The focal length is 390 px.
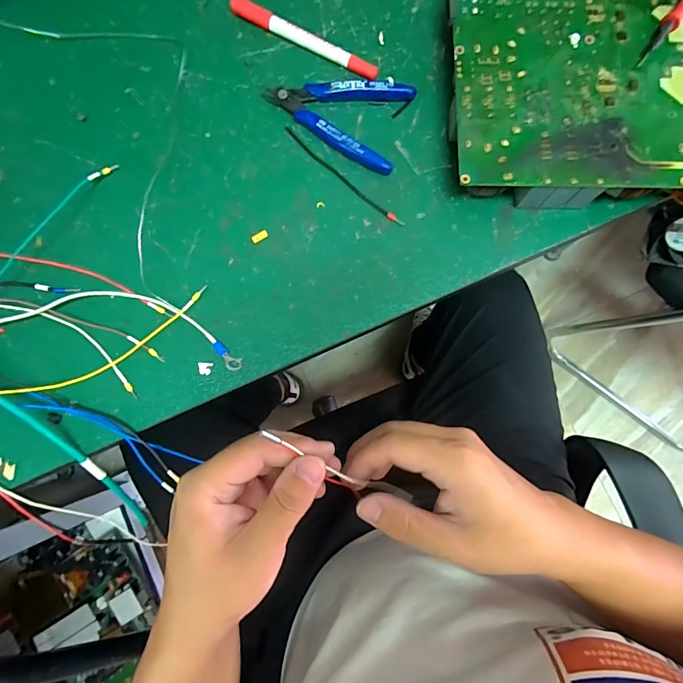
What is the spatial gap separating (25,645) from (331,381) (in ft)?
2.735

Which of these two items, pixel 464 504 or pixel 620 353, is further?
pixel 620 353

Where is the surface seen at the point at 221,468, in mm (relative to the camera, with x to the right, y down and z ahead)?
(-65, 69, 207)

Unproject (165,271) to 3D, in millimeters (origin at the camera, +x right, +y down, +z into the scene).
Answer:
(-139, -55, 310)

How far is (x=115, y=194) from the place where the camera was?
319 mm

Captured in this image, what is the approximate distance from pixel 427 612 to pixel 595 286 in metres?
1.178

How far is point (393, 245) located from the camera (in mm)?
317

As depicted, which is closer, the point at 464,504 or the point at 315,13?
the point at 464,504

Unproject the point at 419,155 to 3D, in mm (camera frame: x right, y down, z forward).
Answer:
(66, -156, 331)

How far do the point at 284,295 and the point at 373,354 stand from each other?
30.56 inches

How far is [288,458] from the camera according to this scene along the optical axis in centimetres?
21.6

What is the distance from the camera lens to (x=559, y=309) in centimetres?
114.7

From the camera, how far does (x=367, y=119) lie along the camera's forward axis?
33.5 centimetres

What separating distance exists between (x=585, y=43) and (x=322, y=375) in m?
0.871

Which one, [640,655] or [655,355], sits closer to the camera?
[640,655]

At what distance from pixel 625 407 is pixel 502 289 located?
0.836 m

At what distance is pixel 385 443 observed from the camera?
23.1cm

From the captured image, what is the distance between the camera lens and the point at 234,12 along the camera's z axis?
349 millimetres

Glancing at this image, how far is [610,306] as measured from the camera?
1.179m

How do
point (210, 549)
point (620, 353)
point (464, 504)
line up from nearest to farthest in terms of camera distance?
point (210, 549) < point (464, 504) < point (620, 353)

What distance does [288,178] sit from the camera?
1.071ft

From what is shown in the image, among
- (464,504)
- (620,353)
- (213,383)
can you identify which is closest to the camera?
(464,504)

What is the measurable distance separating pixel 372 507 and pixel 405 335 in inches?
32.65
